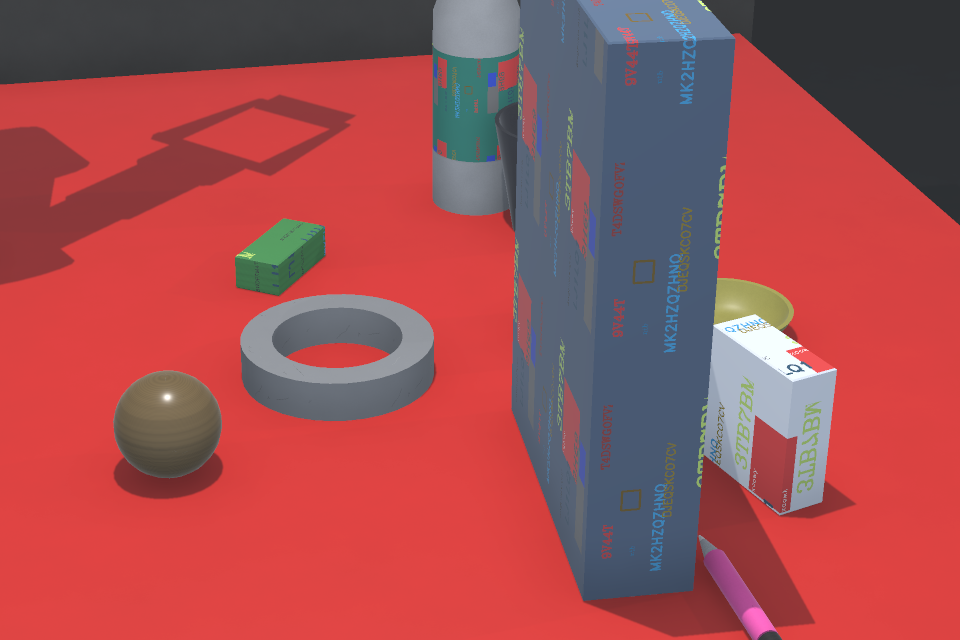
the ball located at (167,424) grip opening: 5.5 centimetres.
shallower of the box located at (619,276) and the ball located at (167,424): The box.
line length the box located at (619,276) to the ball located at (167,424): 27.2 centimetres.
